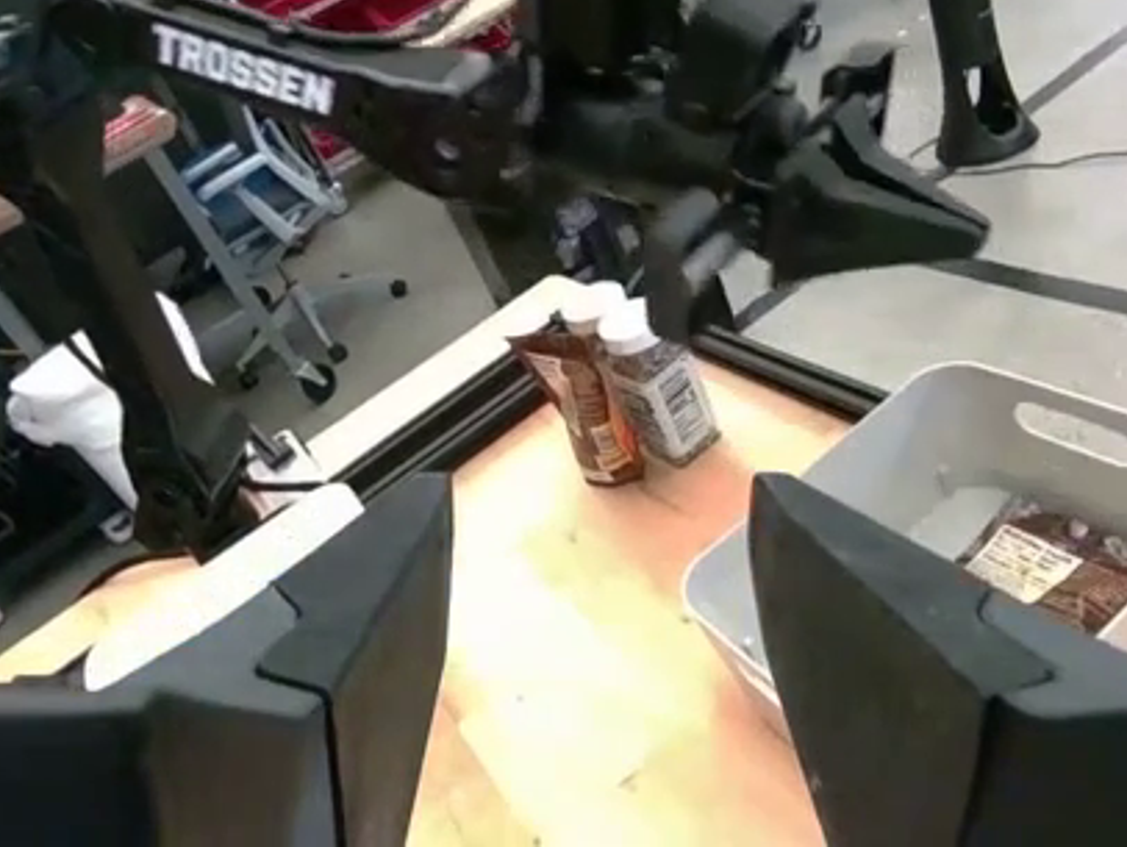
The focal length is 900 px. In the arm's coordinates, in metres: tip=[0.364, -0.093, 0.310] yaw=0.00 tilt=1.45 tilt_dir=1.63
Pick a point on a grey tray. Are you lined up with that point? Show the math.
Grey tray: pixel (1011, 501)
Spot straight below the gripper: below the picture
Error right in the picture: about 0.118 m
Error up in the picture: about 0.278 m
Picture right, in the arm's axes = (cos(yaw), sin(yaw)) = (cos(0.00), sin(0.00)) = (1.000, 0.000)
Picture up, in the arm's axes = (-sin(yaw), cos(yaw)) = (0.000, 1.000)
Move = error right * picture right + error up * picture up = 0.118 * (1.000, 0.000) + 0.278 * (0.000, 1.000) = (0.118, 0.278) m
Target = tip + move = (0.364, -0.093) + (0.118, 0.278) = (0.482, 0.185) m
Length of the move = sqrt(0.118^2 + 0.278^2) = 0.302 m
Lined up (within 0.02 m)? 0.302 >= 0.02, so no
